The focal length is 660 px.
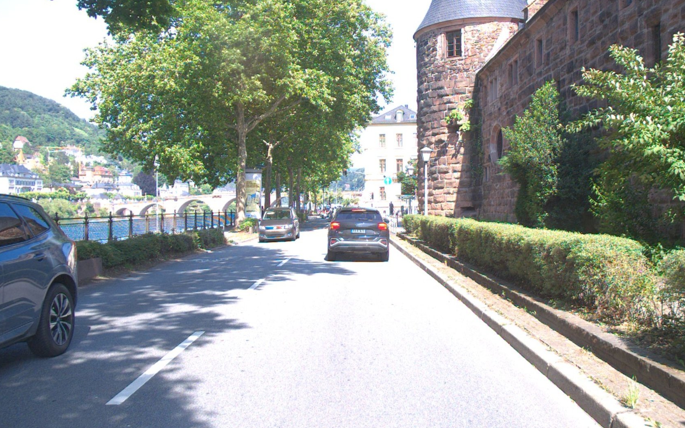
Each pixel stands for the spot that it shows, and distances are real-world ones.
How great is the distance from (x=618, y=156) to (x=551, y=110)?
767 cm

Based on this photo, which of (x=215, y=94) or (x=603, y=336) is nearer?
(x=603, y=336)

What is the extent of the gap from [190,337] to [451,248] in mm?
10398

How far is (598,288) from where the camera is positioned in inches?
284

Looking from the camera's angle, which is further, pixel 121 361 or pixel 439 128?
pixel 439 128

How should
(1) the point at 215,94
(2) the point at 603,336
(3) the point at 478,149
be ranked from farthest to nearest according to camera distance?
1. (3) the point at 478,149
2. (1) the point at 215,94
3. (2) the point at 603,336

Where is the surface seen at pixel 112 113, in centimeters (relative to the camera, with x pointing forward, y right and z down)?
(4337, -1489, -623)

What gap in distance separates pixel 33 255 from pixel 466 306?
20.1ft

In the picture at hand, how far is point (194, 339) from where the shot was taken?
7.71 metres

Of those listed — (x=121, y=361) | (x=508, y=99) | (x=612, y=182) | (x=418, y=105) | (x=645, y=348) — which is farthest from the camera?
(x=418, y=105)

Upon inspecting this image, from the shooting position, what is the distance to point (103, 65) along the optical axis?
128ft

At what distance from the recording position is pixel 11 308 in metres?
6.09

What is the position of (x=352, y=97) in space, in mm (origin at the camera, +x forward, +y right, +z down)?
(41367, 640, -6977)

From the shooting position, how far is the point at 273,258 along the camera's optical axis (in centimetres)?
2050

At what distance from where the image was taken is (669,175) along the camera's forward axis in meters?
12.4

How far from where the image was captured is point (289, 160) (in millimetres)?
66385

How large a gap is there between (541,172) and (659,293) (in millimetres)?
15897

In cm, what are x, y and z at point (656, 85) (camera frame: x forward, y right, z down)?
(1318, 641, -249)

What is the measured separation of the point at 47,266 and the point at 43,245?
0.25 m

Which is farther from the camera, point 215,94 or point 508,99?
point 215,94

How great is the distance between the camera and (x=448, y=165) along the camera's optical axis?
38808 mm

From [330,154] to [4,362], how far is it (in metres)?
68.0

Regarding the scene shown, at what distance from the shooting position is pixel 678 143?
1275cm
